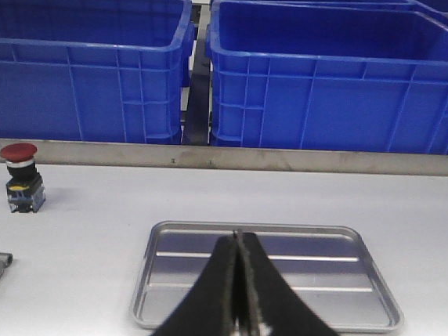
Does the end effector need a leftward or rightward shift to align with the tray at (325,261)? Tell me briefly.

Right, as far as I can tell.

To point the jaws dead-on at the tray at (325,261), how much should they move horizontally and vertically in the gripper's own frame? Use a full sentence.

The gripper should go 0.096 m to the right and 0.175 m down.

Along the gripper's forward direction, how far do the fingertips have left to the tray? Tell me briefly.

Estimated 0.248 m.

